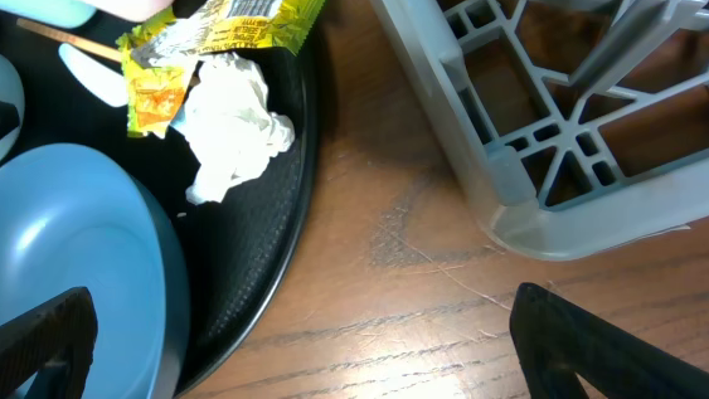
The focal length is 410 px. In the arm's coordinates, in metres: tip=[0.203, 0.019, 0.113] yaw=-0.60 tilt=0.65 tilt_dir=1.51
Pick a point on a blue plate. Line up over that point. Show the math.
Blue plate: pixel (59, 228)
Where the gripper would land: (392, 265)
Error right in the image: about -0.224 m
Error up in the image: about 0.015 m
Image right, in the arm's axes = (cos(yaw), sin(yaw)) = (cos(-0.60), sin(-0.60)) = (0.825, -0.565)
Image up, in the arm's axes = (-sin(yaw), cos(yaw)) = (0.565, 0.825)
Move = error right * image right + error up * image up = -0.224 * (0.825, -0.565) + 0.015 * (0.565, 0.825) = (-0.176, 0.139) m
New position = tip + move = (0.203, 0.019) + (-0.176, 0.139) = (0.027, 0.158) m
Distance to move = sqrt((-0.176)^2 + 0.139^2) = 0.224 m
Lined up already (within 0.02 m)? 0.224 >= 0.02, so no
